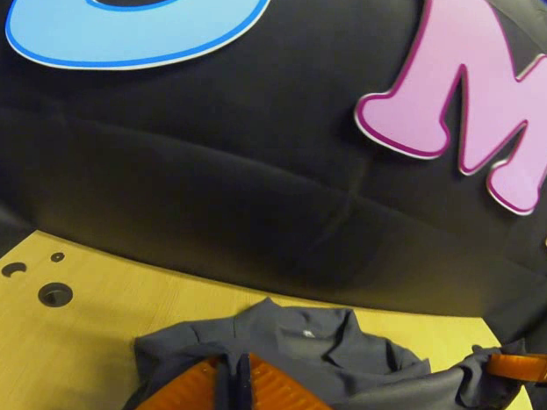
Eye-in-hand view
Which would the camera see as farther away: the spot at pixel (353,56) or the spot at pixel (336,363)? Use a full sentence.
Measured from the camera, the farther of the spot at pixel (353,56) and the spot at pixel (336,363) is the spot at pixel (336,363).

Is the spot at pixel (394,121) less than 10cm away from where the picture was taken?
no

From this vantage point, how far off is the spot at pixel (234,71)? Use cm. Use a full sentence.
Looking through the camera, the spot at pixel (234,71) is about 22.6cm away.

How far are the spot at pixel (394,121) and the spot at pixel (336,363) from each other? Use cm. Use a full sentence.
The spot at pixel (394,121) and the spot at pixel (336,363) are 36.0cm apart.

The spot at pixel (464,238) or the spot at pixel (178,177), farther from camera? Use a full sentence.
Of the spot at pixel (464,238) and the spot at pixel (178,177), the more remote from the camera is the spot at pixel (464,238).

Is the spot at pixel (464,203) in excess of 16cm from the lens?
yes

